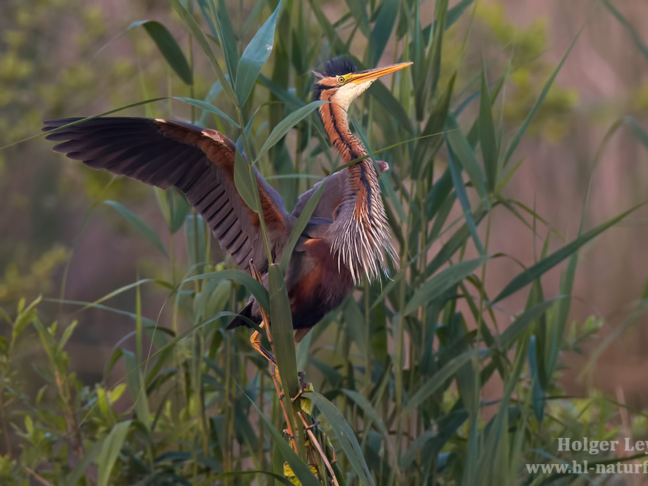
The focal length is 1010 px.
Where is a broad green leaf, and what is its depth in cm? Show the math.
Pixel: (555, 258)
Endpoints: (491, 302), (641, 204)
Apparent size = √((641 − 491)² + (302 − 204)²) = 179 px
Real size ≈ 33.0 cm
Depth = focal length × real size ÷ apparent size = 1010 × 33.0 ÷ 179 = 186.2 cm
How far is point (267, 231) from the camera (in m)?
1.54
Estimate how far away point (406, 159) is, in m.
1.90
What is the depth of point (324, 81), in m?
1.65
